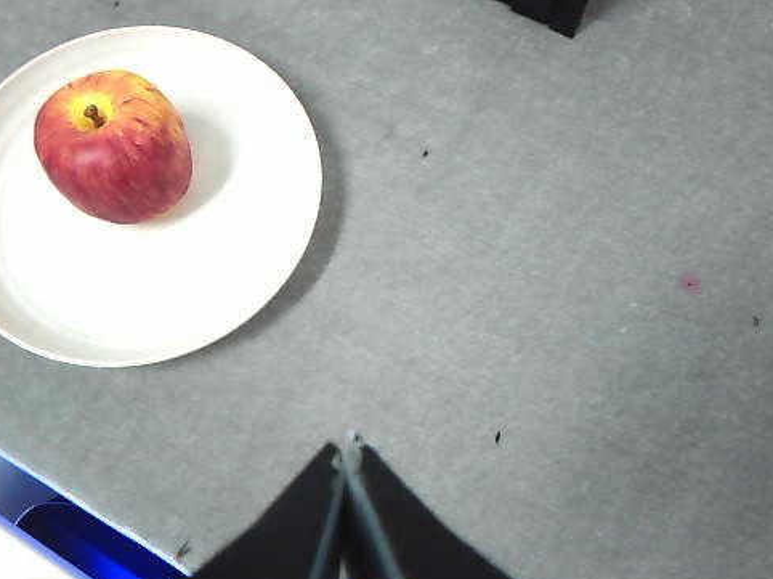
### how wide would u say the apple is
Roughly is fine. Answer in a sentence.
A grasp on the apple requires a jaw opening of about 70 millimeters.

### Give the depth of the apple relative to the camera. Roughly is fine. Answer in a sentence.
The distance from the camera to the apple is 344 millimeters.

